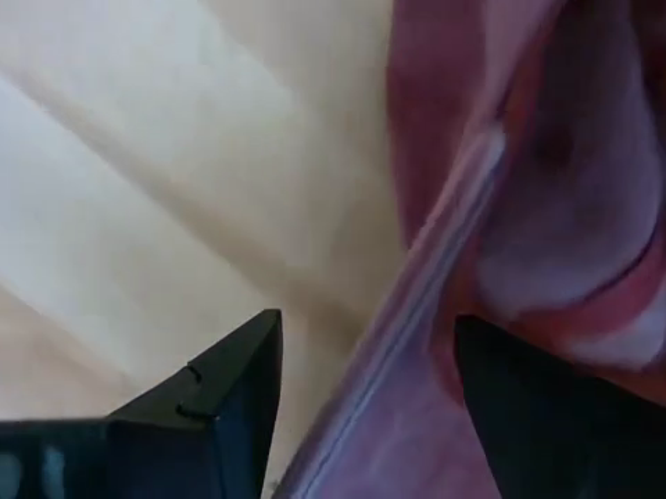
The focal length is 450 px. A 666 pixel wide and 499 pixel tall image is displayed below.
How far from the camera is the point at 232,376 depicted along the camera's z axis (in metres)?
0.071

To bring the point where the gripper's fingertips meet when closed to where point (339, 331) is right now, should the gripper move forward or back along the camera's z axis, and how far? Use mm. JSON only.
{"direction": "forward", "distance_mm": 24}

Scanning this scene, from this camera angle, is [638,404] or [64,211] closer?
[638,404]

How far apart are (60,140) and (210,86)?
0.135ft

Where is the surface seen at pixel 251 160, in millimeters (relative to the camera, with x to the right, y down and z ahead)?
(-22, -24, 123)

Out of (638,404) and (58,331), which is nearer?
(638,404)

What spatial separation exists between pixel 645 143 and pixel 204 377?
0.113 metres

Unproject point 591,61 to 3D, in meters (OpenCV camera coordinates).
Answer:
(0.060, -0.044, 0.104)

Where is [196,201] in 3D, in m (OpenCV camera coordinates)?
(-0.037, -0.013, 0.123)

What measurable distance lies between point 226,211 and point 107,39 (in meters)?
0.052

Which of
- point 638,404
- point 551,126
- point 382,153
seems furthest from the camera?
point 382,153

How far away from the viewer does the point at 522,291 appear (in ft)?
0.374

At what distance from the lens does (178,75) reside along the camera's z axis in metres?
0.117

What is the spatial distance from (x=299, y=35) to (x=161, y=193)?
5.6 cm

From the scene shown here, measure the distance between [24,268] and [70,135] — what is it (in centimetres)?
3.8

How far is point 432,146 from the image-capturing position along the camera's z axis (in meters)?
0.115

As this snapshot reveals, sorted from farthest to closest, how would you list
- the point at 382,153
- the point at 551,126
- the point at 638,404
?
the point at 382,153, the point at 551,126, the point at 638,404

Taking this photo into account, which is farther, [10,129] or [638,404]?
[10,129]

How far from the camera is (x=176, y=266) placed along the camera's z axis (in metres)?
0.125

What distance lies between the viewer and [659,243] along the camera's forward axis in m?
0.112

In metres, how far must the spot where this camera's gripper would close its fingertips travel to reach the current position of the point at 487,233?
0.037

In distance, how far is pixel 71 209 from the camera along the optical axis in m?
0.119

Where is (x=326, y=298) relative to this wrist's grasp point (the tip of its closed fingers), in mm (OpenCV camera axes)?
(-12, -6, 22)

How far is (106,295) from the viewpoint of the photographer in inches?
4.86

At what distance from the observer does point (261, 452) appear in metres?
0.086

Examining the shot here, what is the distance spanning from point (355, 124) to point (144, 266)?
7.0cm

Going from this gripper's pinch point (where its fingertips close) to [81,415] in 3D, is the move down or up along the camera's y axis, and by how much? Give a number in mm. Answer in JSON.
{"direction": "down", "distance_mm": 28}
